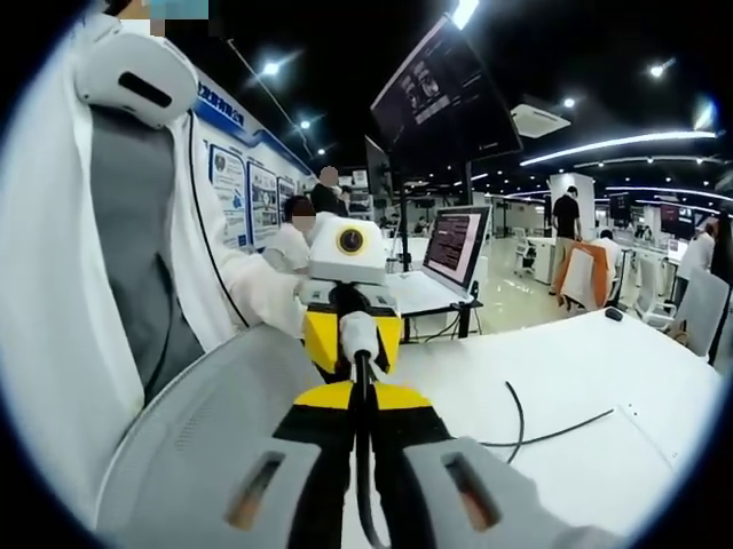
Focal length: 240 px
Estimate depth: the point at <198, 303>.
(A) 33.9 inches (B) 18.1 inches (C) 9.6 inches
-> (C)
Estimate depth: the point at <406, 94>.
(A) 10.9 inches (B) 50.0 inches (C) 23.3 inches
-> (C)
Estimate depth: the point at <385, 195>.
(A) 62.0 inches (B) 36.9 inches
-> (A)
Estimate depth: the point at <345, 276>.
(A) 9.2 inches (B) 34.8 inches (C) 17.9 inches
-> (A)
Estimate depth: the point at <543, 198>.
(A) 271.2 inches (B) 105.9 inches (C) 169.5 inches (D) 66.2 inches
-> (C)
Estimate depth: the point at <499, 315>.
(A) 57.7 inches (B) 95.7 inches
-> (B)
